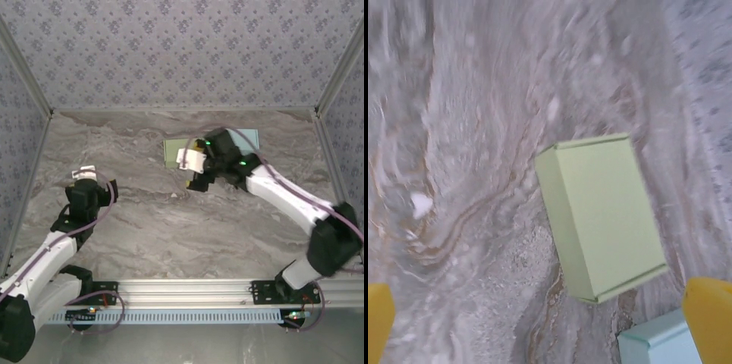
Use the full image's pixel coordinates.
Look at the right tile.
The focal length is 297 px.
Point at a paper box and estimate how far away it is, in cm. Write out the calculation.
Position in the image: (602, 216)
Edge pixels: (581, 139), (621, 293)
Size in the image = √((621 − 581)² + (293 − 139)²) = 159 px
Real size ≈ 15.2 cm
Depth = focal length × real size / size in the image = 297 × 15.2 / 159 = 28.4 cm
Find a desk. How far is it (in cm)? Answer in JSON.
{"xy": [443, 114], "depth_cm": 28.1}
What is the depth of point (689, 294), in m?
0.09
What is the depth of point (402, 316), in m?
0.23
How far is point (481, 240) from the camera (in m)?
0.27
